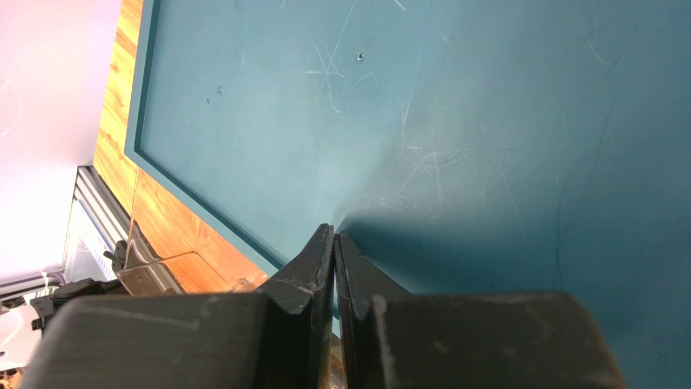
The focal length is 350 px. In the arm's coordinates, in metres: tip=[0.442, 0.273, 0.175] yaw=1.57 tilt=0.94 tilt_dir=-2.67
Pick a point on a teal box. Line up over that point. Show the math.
Teal box: pixel (406, 122)
Where the gripper would land: (345, 231)
Error right in the image ≈ 0.030 m
Error up in the image ≈ 0.045 m
Image right, in the arm's axes = (cos(yaw), sin(yaw)) = (cos(1.57), sin(1.57)) = (0.001, 1.000)
Image up, in the arm's axes = (-sin(yaw), cos(yaw)) = (-1.000, 0.001)
Move = error right × image right + error up × image up = 0.030 × (0.001, 1.000) + 0.045 × (-1.000, 0.001) = (-0.045, 0.030) m
Goal = tip + move = (0.442, 0.273) + (-0.045, 0.030) = (0.397, 0.303) m
Length of the move = √((-0.045)² + 0.030²) = 0.054 m
Already lined up (within 0.02 m)? 0.054 ≥ 0.02, so no
